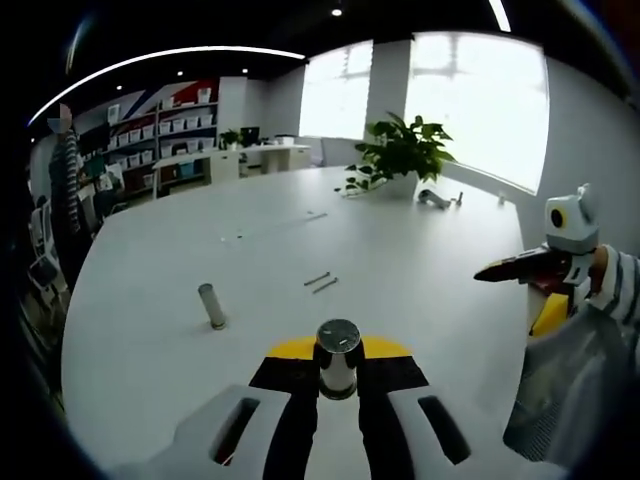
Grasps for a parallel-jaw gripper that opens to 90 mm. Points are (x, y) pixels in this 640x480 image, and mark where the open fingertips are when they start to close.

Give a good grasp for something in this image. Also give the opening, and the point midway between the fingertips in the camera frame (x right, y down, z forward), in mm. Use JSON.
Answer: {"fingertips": [[197, 311], [226, 300]], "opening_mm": 42, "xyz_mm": [-154, 77, 226]}

